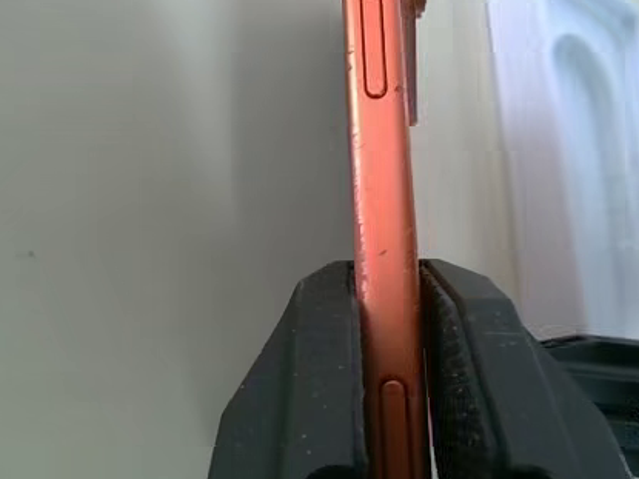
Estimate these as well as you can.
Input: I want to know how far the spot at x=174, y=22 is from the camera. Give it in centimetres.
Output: 14.4 centimetres.
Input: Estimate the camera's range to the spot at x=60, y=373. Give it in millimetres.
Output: 113 millimetres.
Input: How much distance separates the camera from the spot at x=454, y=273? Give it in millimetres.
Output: 86 millimetres.
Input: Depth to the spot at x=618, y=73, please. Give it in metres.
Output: 0.281 metres.
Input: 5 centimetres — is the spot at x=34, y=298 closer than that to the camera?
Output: No.
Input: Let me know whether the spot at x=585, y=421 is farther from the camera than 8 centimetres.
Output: No.
